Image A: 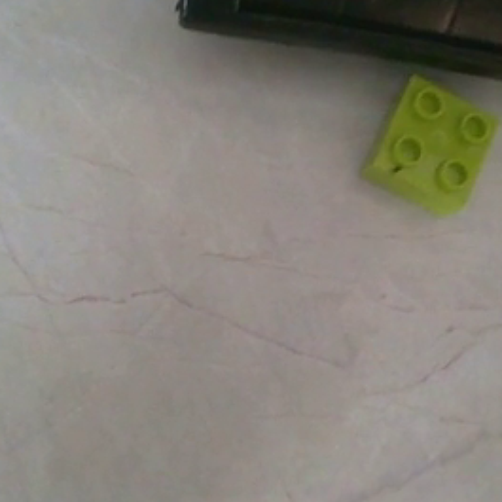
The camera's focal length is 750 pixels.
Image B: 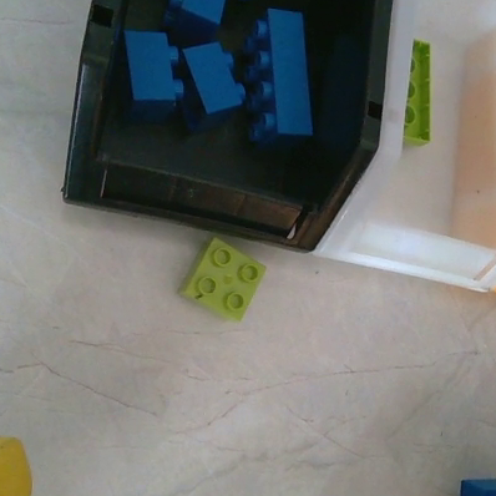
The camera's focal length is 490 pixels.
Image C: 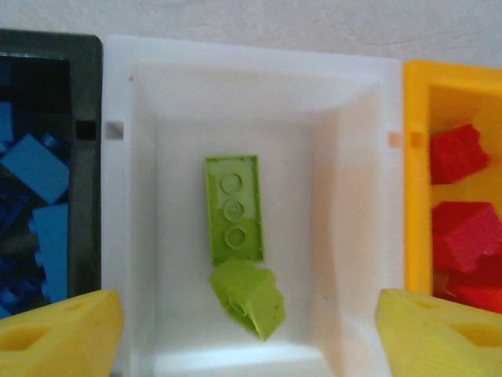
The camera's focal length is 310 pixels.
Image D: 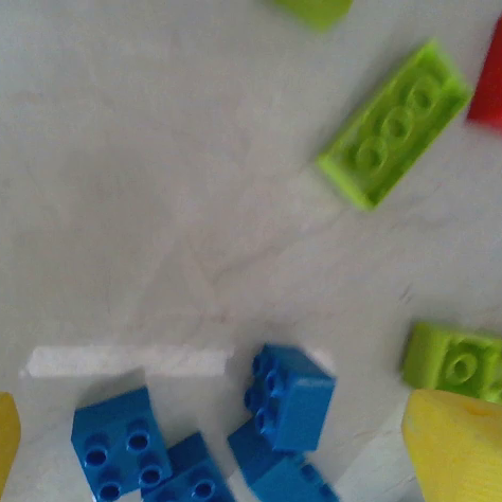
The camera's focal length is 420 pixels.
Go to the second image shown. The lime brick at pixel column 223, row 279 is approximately 1.3 inches in width.
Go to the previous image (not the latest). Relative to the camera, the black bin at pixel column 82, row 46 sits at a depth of 4.3 inches.
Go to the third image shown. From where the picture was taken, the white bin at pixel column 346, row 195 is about 6.2 inches away.
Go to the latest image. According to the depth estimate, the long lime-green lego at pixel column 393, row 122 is 6.6 inches from the camera.
